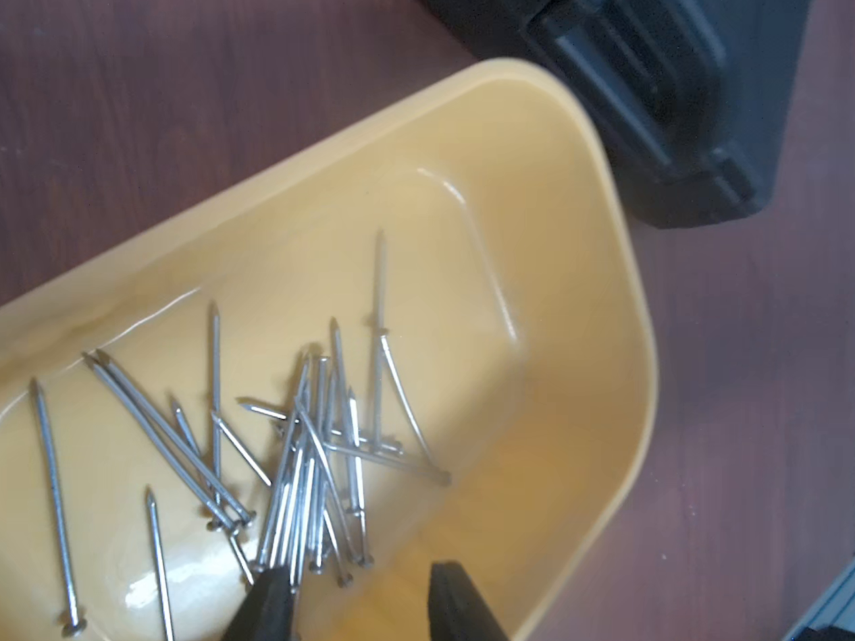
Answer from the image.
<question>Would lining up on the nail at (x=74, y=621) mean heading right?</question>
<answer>Nope.</answer>
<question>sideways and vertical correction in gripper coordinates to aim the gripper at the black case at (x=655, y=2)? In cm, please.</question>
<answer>Right: 12.4 centimetres, up: 11.5 centimetres.</answer>
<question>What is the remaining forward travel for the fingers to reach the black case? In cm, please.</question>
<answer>Around 16.7 centimetres.</answer>
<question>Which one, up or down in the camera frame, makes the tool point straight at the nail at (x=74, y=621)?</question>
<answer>Down.</answer>
